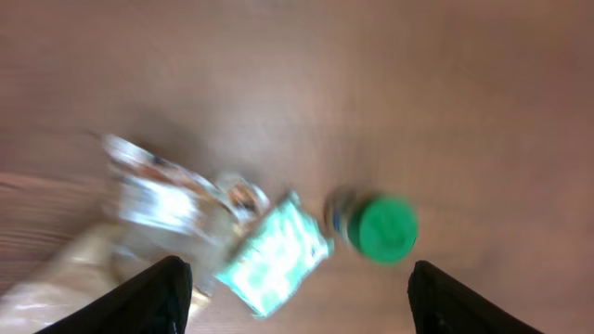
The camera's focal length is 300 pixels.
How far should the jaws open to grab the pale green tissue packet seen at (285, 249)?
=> About 7.2 cm.
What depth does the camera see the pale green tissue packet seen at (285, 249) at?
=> About 32.3 cm.
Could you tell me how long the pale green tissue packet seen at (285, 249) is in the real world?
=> About 11.0 cm.
